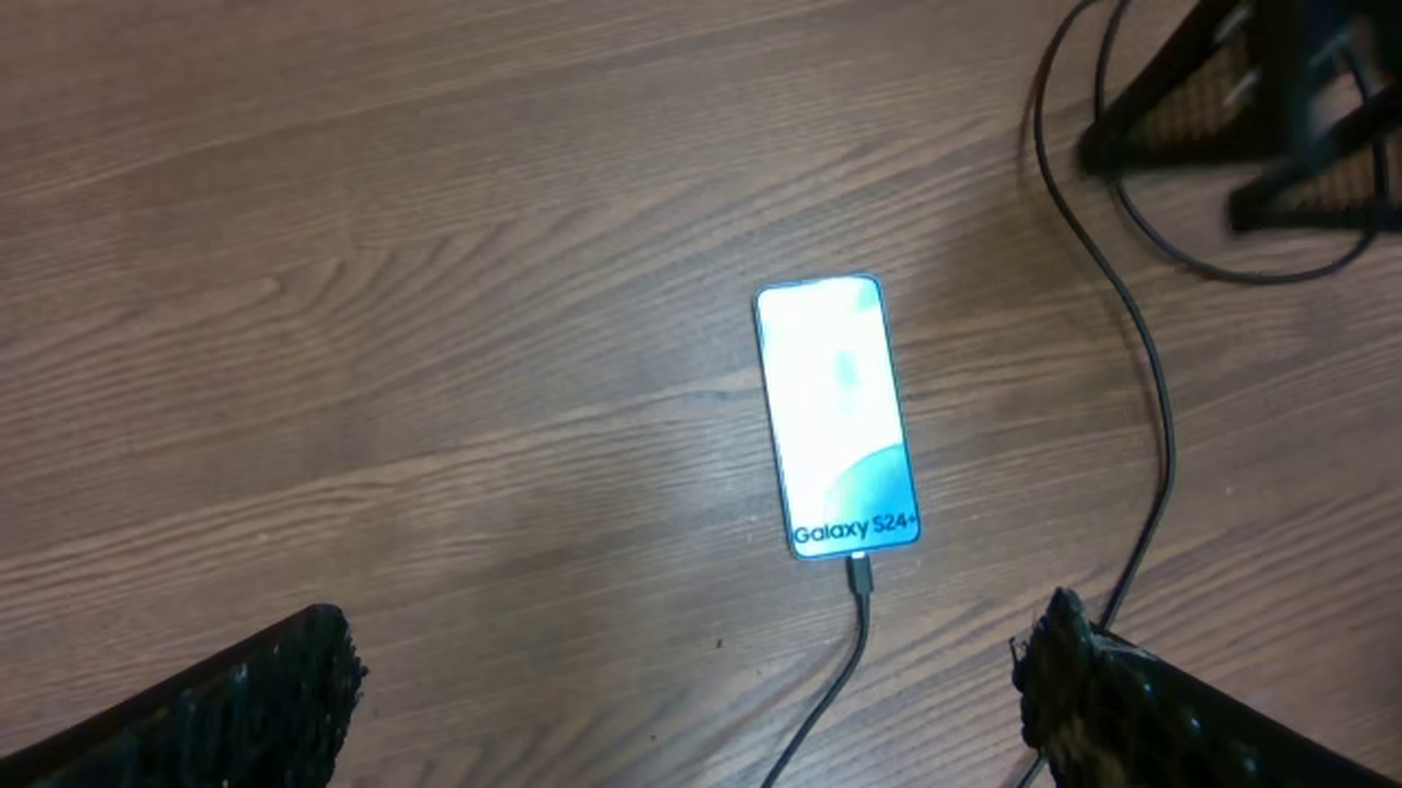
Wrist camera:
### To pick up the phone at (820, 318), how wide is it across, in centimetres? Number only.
7.5

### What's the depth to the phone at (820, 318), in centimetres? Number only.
41.5

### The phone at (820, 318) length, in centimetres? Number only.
15.7

